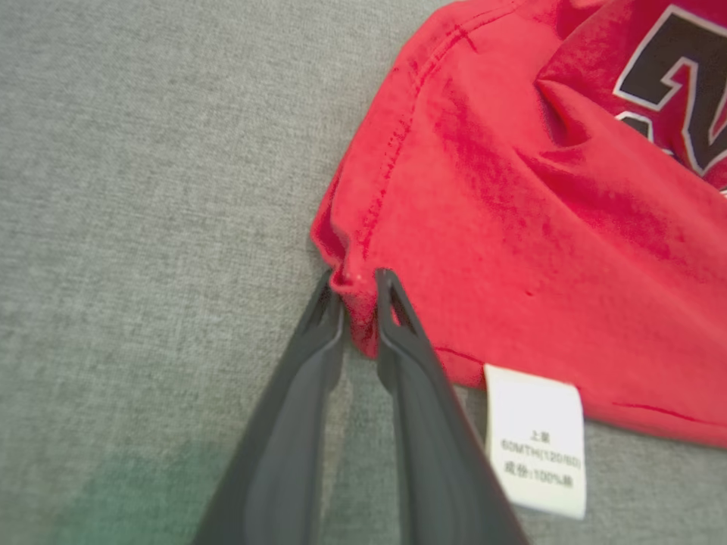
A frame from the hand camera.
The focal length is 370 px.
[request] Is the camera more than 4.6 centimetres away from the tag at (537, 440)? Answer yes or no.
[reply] yes
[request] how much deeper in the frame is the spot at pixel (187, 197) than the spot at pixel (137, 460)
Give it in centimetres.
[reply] 2.5 centimetres
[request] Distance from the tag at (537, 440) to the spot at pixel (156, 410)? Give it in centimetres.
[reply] 8.9 centimetres
